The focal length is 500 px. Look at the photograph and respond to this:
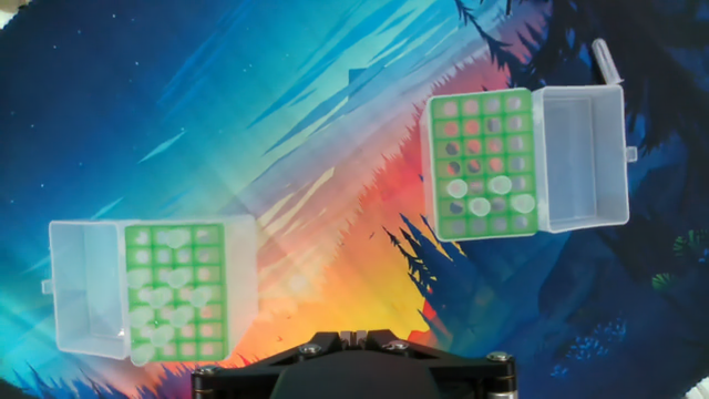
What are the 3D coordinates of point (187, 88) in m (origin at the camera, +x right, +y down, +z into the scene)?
(-0.193, -0.133, 0.565)

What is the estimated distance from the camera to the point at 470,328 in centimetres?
57.4

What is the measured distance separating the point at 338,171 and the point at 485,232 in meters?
0.200

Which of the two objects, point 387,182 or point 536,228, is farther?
point 387,182

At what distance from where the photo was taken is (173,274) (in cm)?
43.9

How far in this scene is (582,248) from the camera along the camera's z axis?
22.22 inches

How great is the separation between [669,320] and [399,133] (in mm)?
372

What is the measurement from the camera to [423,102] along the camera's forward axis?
0.559 meters

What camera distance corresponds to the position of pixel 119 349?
0.488m

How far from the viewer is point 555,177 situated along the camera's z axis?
1.720 feet

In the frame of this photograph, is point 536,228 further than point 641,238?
No

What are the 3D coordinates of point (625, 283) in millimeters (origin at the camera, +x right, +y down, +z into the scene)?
(300, 86, 566)

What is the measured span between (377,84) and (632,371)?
436 mm

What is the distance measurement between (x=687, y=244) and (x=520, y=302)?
0.643 feet

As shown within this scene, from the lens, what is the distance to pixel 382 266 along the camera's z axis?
0.572 metres

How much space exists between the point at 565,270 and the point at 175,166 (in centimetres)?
45.8

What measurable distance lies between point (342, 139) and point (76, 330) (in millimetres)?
344

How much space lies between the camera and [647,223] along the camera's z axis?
22.07 inches

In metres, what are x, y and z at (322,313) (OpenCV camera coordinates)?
(-0.042, 0.123, 0.578)

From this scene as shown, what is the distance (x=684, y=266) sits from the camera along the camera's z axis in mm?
563
